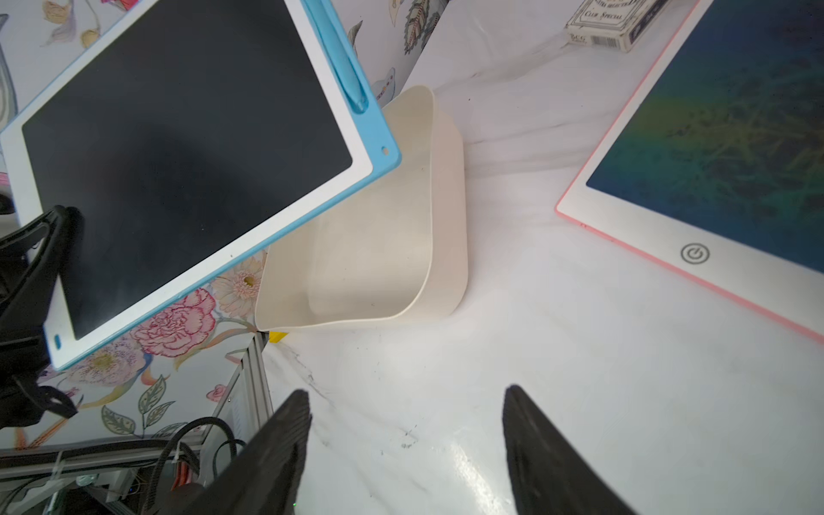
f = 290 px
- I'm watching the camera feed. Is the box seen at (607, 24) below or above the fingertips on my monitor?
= above
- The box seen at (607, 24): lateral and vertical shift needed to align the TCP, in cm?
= right: 18.3, up: 14.0
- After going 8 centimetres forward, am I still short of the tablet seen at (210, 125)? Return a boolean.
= true
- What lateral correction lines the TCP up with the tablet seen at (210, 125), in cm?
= left: 11.7
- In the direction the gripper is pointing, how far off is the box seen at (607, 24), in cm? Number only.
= 25.5
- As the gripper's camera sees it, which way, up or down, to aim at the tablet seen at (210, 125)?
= up
